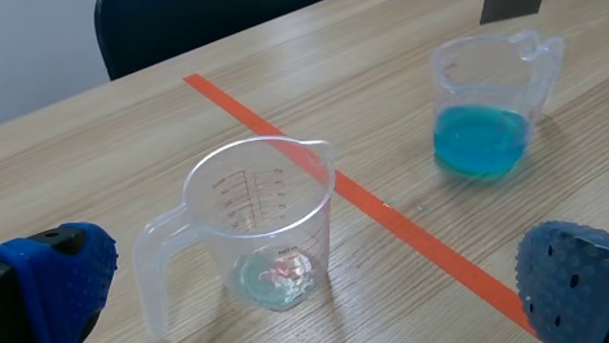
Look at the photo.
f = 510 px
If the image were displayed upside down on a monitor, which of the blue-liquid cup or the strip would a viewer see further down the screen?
the blue-liquid cup

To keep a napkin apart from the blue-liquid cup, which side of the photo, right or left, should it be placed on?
left

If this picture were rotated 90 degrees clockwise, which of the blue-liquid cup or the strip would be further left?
the strip

